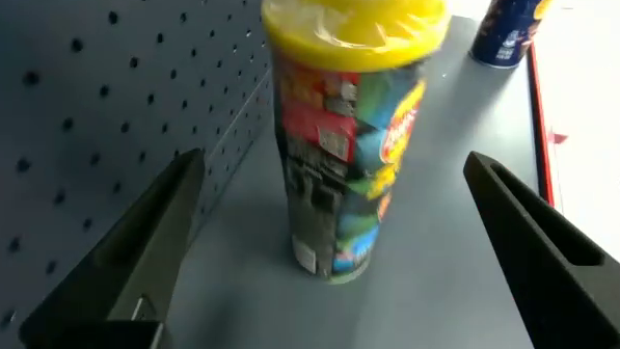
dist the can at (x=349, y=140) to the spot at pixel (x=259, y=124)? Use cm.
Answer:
25.4 centimetres
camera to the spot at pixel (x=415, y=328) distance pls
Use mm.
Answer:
247 millimetres
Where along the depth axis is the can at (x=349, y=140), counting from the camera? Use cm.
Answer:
14.4 centimetres
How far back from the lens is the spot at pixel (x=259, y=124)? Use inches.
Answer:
15.1 inches
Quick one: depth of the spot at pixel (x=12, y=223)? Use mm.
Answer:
148 millimetres
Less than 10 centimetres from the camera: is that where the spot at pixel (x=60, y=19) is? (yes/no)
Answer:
no
